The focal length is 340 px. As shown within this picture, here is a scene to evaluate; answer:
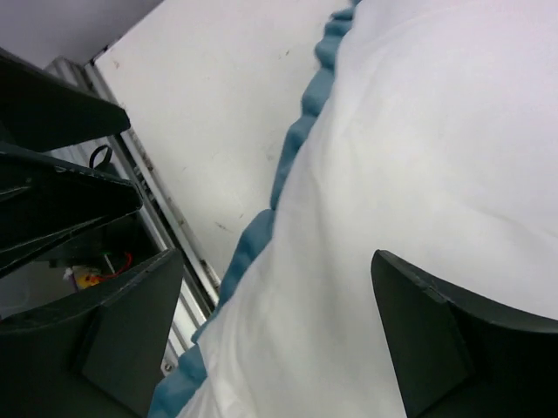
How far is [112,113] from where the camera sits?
0.196 m

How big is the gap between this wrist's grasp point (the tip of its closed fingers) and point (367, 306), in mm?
103

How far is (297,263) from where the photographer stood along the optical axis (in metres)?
0.248

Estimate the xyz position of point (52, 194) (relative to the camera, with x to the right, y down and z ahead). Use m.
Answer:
(-0.078, -0.005, 0.118)

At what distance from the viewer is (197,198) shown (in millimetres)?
443

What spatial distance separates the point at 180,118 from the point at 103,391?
414 millimetres

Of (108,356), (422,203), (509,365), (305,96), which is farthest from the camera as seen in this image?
(305,96)

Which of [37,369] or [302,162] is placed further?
[302,162]

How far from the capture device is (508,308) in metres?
0.077

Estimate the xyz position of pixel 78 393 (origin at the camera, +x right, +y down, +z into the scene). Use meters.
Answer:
(-0.043, 0.041, 0.074)

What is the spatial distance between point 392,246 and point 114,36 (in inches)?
20.65

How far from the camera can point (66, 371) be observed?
0.070 meters

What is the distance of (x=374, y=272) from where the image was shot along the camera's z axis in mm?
142

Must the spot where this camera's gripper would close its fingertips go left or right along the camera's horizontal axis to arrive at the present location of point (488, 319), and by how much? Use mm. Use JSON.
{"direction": "right", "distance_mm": 47}

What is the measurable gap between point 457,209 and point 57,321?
207 millimetres

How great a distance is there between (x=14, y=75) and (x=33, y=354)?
0.162 m

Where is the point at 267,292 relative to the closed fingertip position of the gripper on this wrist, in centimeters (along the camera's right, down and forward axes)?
(-0.3, 4.5, 10.7)

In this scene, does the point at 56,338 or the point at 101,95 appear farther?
the point at 101,95

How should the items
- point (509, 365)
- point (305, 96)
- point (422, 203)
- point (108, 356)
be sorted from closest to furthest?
point (509, 365) → point (108, 356) → point (422, 203) → point (305, 96)

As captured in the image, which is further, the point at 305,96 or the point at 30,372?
the point at 305,96

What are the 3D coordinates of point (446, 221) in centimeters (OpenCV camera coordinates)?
(10.4, 0.8, 20.6)

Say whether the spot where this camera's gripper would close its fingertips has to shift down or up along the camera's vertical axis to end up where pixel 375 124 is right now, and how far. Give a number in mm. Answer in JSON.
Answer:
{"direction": "up", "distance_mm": 74}

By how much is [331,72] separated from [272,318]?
0.897 ft

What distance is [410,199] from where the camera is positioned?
21.4 centimetres

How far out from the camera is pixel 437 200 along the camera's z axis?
209 mm

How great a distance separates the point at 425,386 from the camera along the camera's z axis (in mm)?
92

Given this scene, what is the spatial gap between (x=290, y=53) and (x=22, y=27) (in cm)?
37.0
